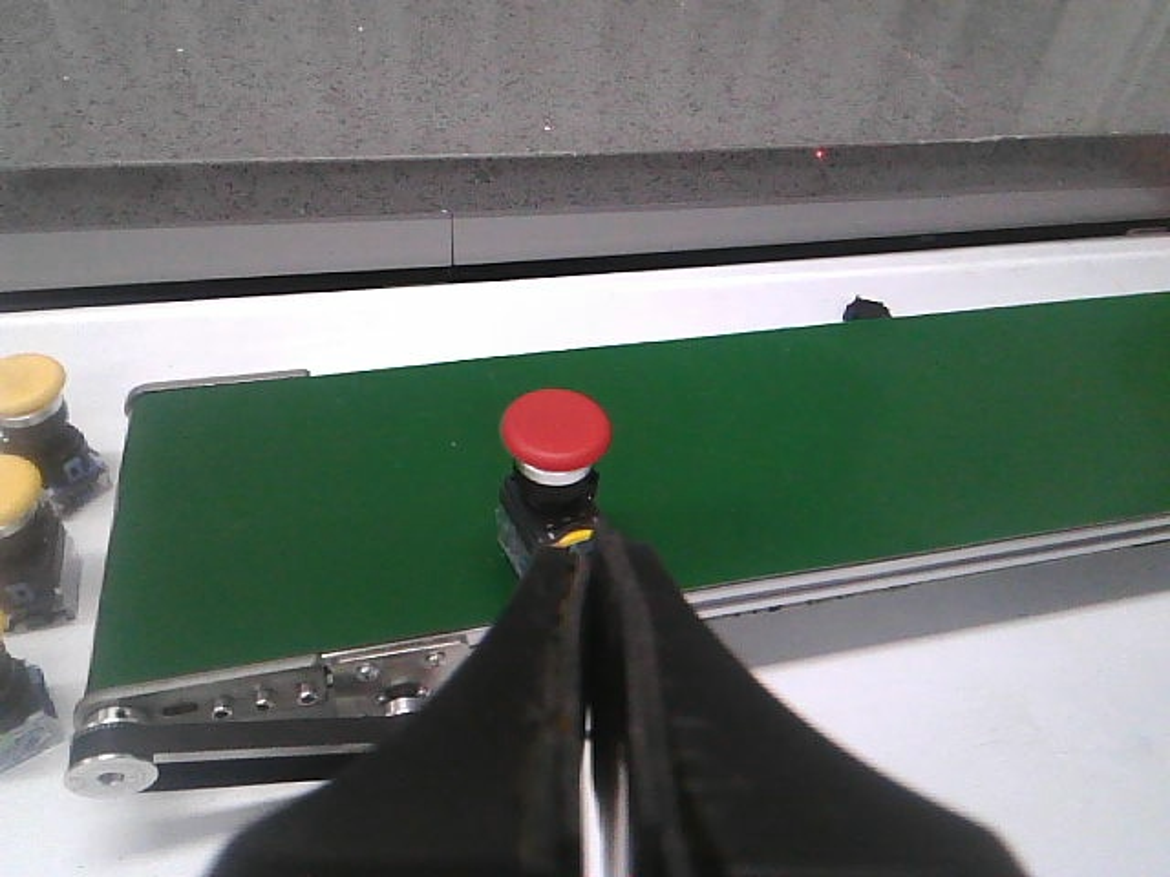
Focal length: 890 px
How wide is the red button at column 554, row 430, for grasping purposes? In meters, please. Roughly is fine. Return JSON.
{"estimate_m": 0.04}

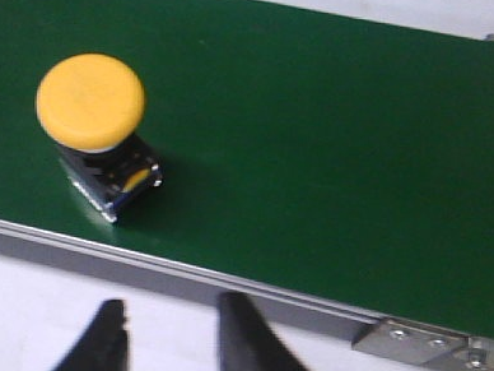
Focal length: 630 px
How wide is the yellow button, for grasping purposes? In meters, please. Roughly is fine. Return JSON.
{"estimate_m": 0.04}

